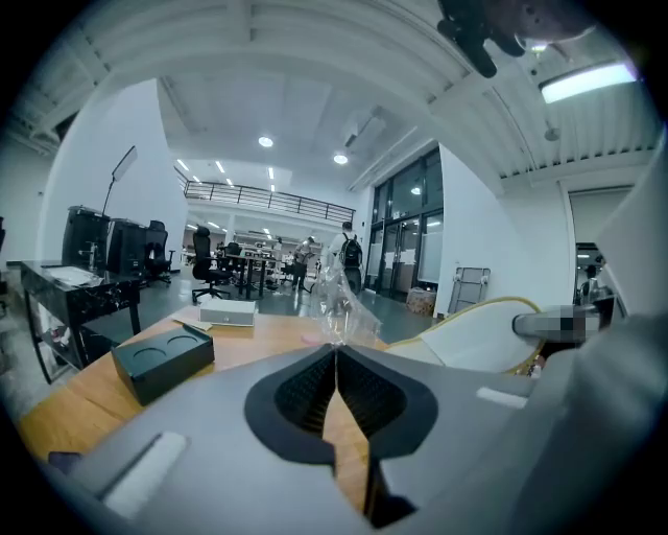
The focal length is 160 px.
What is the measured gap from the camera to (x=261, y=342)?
527mm

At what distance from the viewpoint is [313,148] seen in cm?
494.9

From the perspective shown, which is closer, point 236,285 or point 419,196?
point 236,285

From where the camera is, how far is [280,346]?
52.6 cm

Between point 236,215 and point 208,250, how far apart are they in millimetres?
3877

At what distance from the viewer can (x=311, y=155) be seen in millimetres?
5222

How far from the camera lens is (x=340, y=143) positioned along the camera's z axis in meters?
4.695

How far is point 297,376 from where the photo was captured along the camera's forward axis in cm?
7.1

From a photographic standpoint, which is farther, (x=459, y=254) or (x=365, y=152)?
(x=365, y=152)

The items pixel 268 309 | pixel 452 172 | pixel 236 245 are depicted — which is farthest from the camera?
pixel 236 245

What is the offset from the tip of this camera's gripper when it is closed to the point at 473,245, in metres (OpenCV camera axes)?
(2.453, -0.442, 2.098)

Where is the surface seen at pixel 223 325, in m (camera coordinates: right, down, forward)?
(-0.466, 0.250, 0.572)

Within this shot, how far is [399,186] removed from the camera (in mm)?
4887

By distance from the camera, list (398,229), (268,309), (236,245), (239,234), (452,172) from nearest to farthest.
(268,309)
(452,172)
(236,245)
(398,229)
(239,234)

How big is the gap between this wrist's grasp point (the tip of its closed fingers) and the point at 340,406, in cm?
32.4

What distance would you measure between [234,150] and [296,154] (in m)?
2.452

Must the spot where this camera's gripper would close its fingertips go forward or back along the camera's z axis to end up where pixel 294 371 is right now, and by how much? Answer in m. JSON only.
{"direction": "back", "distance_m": 0.037}

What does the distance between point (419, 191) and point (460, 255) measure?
8.346 feet

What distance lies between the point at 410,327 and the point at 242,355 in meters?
2.431

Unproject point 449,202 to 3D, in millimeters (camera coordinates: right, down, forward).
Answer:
(2427, -1358, 2709)

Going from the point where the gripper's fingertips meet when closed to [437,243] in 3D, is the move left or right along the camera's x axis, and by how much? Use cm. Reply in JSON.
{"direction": "right", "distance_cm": 247.8}

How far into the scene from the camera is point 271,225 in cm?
588.3

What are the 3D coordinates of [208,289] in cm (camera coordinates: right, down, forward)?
(-189.8, 34.8, 201.6)

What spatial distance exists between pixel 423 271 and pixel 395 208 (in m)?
2.518

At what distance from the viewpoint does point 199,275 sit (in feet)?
6.339

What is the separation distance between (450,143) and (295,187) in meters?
5.936

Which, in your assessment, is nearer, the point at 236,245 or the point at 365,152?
the point at 236,245
